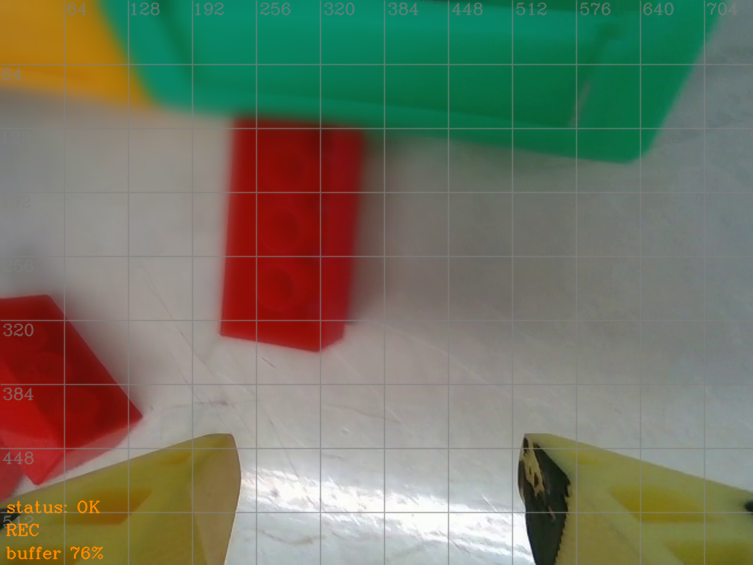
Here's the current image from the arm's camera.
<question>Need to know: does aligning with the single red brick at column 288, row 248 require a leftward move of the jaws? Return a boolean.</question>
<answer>True</answer>
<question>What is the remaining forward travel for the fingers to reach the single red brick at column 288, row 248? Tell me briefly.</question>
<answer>0.048 m from the fingertips.</answer>
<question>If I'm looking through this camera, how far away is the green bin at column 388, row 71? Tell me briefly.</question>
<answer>0.096 m or so.</answer>
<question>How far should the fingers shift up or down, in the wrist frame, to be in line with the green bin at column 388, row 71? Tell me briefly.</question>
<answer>Target offset 0.070 m up.</answer>
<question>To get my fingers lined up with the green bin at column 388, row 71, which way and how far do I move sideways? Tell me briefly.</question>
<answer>Just about 0.002 m to the right.</answer>
